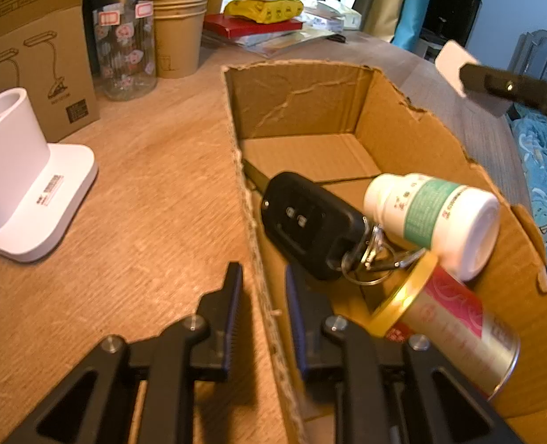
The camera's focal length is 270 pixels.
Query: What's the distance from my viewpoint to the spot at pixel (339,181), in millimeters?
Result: ~190 mm.
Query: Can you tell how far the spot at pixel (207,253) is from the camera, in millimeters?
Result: ~147 mm.
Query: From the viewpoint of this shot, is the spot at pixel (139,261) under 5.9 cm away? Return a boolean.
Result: False
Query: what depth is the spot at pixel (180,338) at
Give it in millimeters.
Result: ~71 mm.
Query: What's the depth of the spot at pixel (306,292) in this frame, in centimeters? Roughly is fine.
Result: ~10 cm.
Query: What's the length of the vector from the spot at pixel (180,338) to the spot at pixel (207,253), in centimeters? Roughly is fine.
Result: ~8 cm.
